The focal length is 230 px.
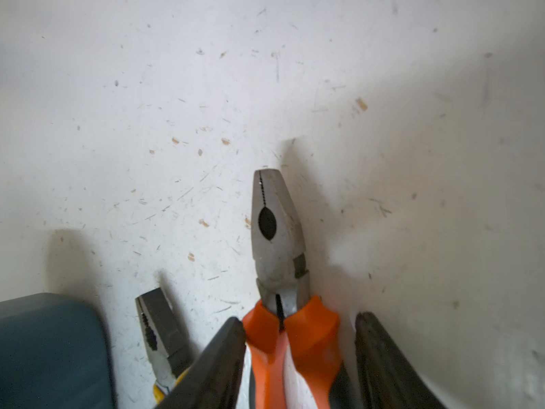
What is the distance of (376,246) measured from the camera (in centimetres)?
8.9

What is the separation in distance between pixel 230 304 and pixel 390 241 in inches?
3.62

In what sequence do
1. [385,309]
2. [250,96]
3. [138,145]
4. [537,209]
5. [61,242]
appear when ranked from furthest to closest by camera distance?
[61,242], [138,145], [250,96], [385,309], [537,209]

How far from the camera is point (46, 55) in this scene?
0.23 metres

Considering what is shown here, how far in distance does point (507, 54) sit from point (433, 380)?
0.11 m

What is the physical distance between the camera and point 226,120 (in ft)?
0.41

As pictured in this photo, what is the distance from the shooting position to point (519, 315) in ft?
0.22

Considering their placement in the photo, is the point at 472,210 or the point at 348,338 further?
the point at 348,338

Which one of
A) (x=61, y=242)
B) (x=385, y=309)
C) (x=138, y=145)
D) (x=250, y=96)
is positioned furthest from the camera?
(x=61, y=242)

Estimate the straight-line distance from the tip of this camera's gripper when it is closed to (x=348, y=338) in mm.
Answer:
19

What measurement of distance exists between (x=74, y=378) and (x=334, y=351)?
8.32 inches

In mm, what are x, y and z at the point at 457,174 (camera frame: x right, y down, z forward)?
(64, -10, 73)

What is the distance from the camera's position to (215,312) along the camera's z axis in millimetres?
139

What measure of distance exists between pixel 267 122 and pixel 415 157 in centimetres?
6.7

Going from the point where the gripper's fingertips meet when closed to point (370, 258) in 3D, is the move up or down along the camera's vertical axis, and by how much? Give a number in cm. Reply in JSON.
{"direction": "up", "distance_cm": 2.9}

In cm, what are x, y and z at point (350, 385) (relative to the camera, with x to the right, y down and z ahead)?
(3.2, 6.9, 9.2)

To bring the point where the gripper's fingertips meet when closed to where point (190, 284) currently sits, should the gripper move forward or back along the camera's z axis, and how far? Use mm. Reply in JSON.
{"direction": "forward", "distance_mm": 55}

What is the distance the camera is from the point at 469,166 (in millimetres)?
71

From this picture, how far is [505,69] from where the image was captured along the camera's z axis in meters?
0.06

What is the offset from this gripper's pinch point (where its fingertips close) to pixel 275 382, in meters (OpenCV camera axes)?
(-0.014, 0.023, 0.007)

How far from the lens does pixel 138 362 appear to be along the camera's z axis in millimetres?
188

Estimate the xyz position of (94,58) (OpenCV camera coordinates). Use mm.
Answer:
(-135, -105, 189)

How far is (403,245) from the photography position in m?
0.08

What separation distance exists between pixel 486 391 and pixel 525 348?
0.02 meters

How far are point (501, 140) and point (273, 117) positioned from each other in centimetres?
8.7

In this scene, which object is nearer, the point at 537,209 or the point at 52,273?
the point at 537,209

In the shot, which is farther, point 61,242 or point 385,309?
point 61,242
